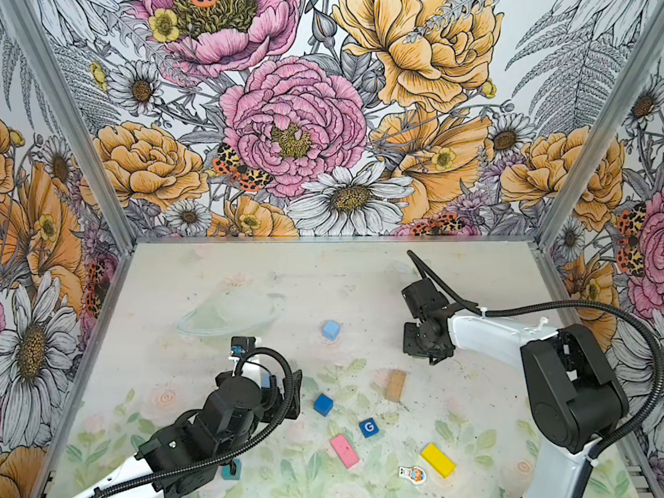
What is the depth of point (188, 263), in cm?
118.8
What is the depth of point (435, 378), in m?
0.972
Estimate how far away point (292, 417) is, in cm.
70.6
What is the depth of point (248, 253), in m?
1.216
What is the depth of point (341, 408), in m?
0.923
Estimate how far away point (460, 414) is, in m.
0.912
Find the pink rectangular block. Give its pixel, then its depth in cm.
(342, 445), 86.4 cm
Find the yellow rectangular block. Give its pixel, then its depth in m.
(432, 450), 0.859 m
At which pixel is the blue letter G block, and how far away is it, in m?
(368, 427), 0.882 m
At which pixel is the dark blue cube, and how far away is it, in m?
(322, 404), 0.913 m
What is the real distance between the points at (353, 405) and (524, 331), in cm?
43.9
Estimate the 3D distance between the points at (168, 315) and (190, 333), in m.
0.079
